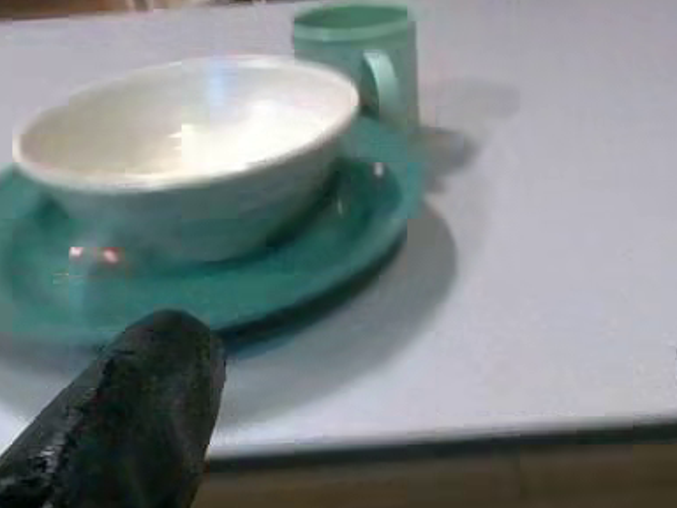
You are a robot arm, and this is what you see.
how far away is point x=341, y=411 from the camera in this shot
The camera is 24.7 cm from point x=341, y=411.

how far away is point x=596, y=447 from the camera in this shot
The camera is 23.0 cm from point x=596, y=447.

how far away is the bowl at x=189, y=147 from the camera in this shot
The camera is 37.3 cm from the bowl at x=189, y=147.

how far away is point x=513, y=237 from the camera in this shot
The camera is 33.1 cm from point x=513, y=237.

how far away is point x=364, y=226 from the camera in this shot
The camera is 32.0 cm from point x=364, y=226.

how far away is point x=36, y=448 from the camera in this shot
The camera is 6.5 cm from point x=36, y=448.

